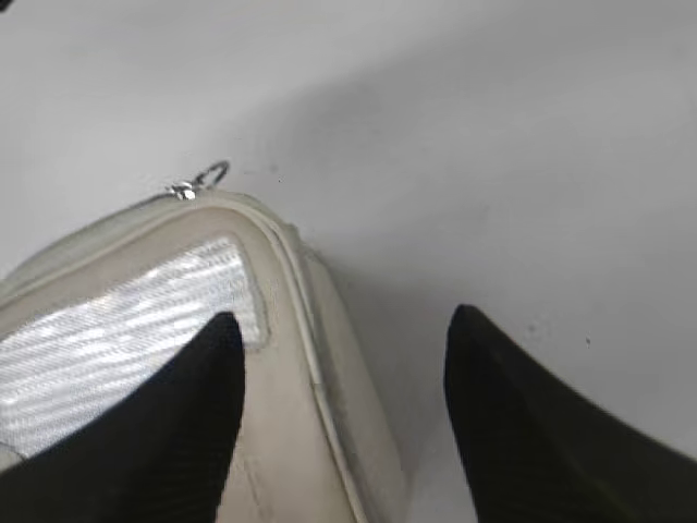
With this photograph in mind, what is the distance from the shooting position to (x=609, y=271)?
29.6 centimetres

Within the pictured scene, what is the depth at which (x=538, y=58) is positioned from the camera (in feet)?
1.046

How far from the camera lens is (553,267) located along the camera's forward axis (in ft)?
0.993

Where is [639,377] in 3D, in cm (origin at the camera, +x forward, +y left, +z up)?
(28.6, -15.3, -7.2)

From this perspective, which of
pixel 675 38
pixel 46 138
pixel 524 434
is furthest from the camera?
pixel 46 138

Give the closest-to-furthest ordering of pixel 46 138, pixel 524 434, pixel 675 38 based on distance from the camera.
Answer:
pixel 524 434 → pixel 675 38 → pixel 46 138

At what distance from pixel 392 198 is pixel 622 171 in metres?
0.130

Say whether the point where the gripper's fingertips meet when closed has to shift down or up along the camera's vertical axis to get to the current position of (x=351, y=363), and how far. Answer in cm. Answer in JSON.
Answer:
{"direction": "down", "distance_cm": 4.3}

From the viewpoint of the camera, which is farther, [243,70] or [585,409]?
[243,70]

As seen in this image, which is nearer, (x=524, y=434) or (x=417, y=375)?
(x=524, y=434)

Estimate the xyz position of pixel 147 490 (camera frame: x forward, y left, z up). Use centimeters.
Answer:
(6.7, 2.5, -3.1)

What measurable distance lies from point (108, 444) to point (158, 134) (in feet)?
1.038

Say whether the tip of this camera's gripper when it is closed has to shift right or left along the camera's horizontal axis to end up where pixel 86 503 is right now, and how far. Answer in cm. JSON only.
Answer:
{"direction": "left", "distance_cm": 2.7}

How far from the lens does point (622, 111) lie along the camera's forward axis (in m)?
0.306

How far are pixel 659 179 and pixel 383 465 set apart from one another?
0.219 metres

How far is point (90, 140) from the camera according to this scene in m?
0.364

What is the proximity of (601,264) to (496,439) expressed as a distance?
23.9cm

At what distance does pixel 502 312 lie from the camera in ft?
1.001

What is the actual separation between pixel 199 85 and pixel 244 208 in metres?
0.190

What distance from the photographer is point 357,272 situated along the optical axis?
322 mm

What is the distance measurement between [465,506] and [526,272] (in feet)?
0.432

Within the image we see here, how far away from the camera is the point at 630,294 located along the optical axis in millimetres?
293

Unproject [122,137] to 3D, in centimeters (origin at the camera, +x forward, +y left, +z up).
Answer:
(36.1, 15.3, 7.0)

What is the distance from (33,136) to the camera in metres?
0.372

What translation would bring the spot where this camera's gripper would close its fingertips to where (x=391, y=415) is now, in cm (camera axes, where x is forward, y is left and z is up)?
(18.7, -2.4, -7.5)

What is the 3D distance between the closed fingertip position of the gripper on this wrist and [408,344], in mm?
196
